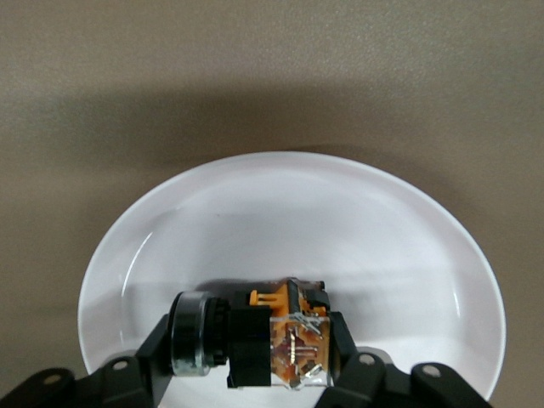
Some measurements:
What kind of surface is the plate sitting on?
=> It is sitting on a smooth, brownish-beige surface.
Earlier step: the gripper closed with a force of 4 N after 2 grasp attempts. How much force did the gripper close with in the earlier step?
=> The gripper closed with a force of 4 N.
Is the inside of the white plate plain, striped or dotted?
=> Plain
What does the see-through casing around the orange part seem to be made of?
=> Clear plastic
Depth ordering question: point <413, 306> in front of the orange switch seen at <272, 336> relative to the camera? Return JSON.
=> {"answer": false}
